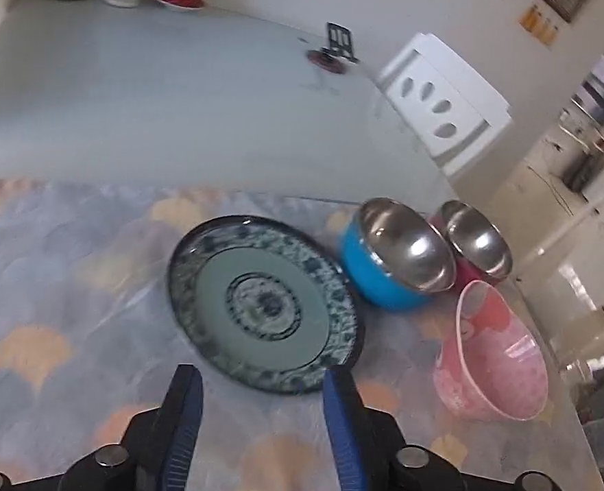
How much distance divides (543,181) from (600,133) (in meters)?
1.032

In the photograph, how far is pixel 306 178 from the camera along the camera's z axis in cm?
51.1

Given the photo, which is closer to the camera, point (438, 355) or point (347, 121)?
point (438, 355)

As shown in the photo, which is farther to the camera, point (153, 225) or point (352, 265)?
point (352, 265)

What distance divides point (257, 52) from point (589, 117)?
4.472m

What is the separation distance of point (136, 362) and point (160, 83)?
1.341 ft

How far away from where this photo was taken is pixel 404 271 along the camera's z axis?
43.1 cm

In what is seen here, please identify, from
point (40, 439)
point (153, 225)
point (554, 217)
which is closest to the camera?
point (40, 439)

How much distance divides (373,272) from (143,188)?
0.736ft

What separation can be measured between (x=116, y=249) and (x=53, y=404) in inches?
5.45

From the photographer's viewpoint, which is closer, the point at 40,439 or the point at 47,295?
the point at 40,439

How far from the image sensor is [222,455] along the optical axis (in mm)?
250

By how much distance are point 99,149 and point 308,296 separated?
0.258 meters

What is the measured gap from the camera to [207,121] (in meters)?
0.506

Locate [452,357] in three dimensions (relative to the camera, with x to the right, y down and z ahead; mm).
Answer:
(131, 94, 340)

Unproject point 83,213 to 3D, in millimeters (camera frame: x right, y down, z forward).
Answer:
(-184, -29, 324)

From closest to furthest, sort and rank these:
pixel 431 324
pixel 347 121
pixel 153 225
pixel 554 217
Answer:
1. pixel 153 225
2. pixel 431 324
3. pixel 347 121
4. pixel 554 217

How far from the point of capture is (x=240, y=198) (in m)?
0.420

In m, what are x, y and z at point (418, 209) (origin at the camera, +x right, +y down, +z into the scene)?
(0.166, -0.052, 0.584)

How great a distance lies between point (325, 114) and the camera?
2.195ft

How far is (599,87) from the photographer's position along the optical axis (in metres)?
3.405

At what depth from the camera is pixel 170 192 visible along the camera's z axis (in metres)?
0.384

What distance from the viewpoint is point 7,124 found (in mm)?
360
